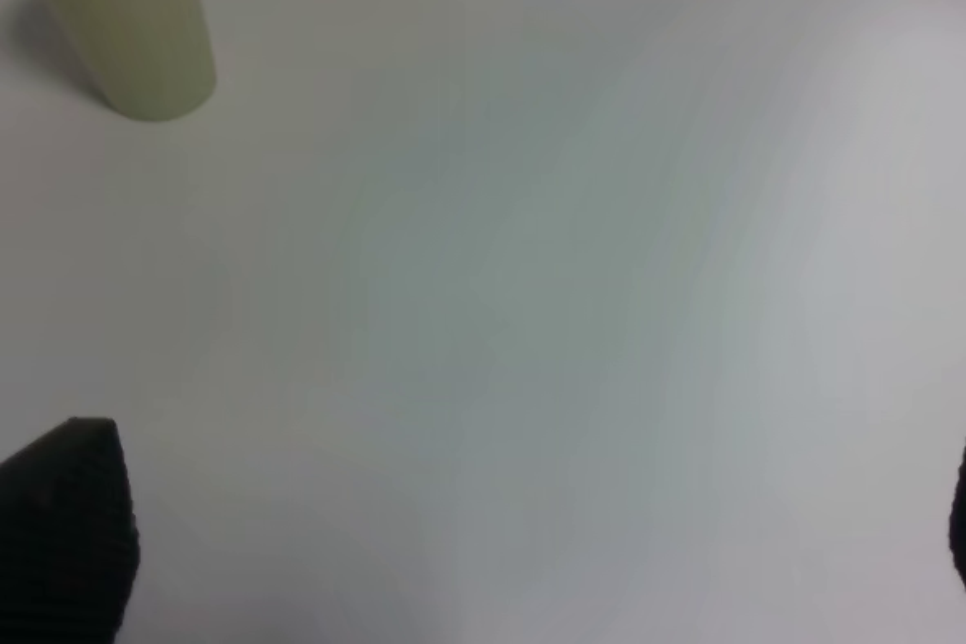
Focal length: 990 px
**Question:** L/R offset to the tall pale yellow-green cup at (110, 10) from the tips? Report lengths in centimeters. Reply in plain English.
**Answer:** Maybe 16.0 cm to the left.

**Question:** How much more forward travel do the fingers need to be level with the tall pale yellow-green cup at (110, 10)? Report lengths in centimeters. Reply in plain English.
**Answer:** That'd be 31.5 cm.

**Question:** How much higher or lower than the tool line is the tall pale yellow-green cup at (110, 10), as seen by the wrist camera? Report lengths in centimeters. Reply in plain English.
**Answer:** Estimate: 0.8 cm up.

